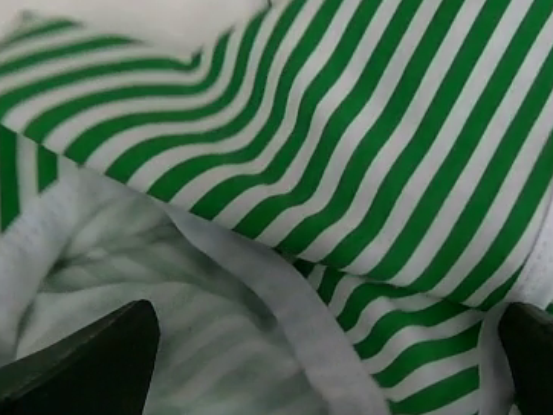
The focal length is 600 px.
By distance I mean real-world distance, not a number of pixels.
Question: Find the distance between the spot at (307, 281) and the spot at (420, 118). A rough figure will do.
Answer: The distance is about 5 cm.

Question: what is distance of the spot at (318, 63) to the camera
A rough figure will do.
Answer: 15 cm.

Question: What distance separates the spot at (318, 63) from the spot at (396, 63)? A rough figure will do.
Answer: Roughly 2 cm.

